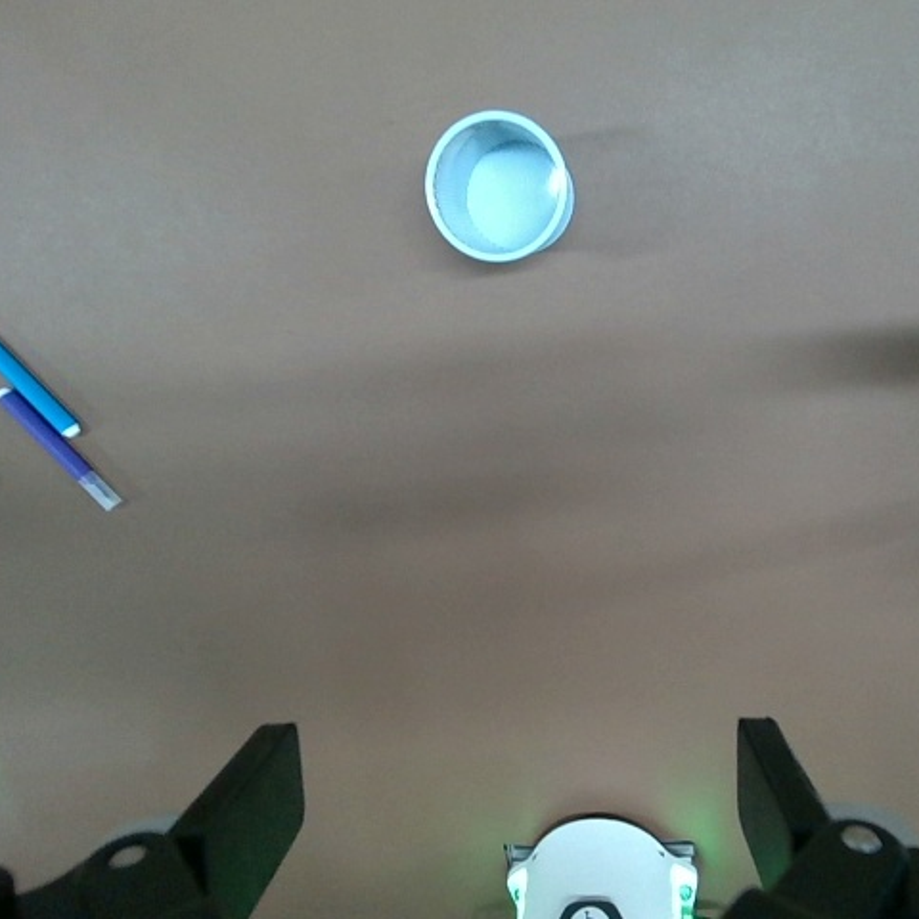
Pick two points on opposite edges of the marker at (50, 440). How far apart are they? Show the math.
True span ~ 13.1 cm
Edge pixels: (1, 390), (115, 506)
Span in the image = sqrt((115 - 1)**2 + (506 - 390)**2) = 163 px
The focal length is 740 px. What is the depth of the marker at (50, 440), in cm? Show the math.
Depth = focal length * true span / span in the image = 740 * 13.1 / 163 = 59.5 cm
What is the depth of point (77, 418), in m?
0.633
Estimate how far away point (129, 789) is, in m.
0.756
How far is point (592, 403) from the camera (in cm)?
59.7
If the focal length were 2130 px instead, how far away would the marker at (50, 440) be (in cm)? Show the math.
Depth = focal length * true span / span in the image = 2130 * 13.1 / 163 = 171.2 cm
